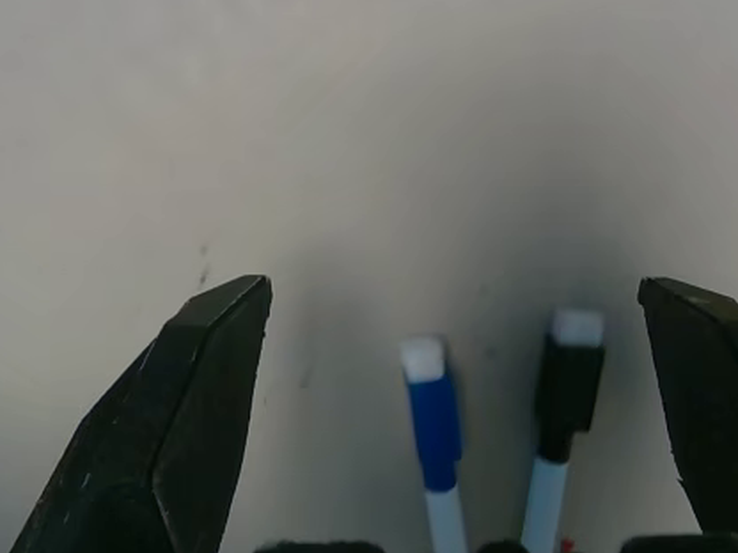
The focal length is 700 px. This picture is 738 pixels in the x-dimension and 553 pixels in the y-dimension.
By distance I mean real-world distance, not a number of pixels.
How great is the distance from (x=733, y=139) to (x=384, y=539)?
14.2cm

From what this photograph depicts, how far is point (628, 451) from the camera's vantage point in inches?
7.69

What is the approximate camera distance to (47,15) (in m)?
0.153

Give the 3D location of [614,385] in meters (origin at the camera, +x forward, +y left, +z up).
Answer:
(0.189, -0.067, -0.030)

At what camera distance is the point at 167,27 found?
0.156 m

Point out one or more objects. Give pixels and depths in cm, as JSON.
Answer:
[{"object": "blue-capped pen", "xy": [430, 422], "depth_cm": 17.8}, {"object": "black-capped pen", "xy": [566, 385], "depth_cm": 18.0}]

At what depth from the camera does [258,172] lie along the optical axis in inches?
6.56

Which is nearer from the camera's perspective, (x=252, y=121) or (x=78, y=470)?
(x=78, y=470)

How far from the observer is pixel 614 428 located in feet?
0.633

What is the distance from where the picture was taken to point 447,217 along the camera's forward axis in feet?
0.567

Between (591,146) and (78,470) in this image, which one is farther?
(591,146)

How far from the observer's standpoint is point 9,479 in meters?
0.184

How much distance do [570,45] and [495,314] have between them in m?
0.069

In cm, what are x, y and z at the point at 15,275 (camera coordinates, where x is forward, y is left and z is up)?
(16.9, 8.5, 0.0)

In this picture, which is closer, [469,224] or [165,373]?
[165,373]

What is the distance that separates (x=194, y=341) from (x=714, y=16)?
0.145 m

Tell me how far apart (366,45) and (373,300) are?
6.3 centimetres

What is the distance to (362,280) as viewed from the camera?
0.578 feet
